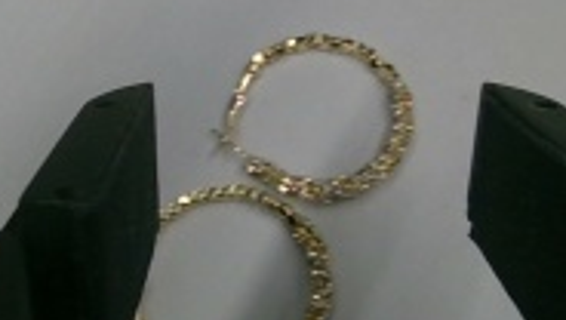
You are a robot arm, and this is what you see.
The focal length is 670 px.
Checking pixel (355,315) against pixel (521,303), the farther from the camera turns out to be pixel (355,315).
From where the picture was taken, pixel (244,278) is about 14.8 cm away.
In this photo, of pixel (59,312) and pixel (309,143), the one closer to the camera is pixel (59,312).
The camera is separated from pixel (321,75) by 16.6 cm.
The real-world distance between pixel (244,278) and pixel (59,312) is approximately 7.7 cm.
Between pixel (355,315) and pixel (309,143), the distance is 4.0 cm.
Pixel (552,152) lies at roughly 8.2 cm from the camera.
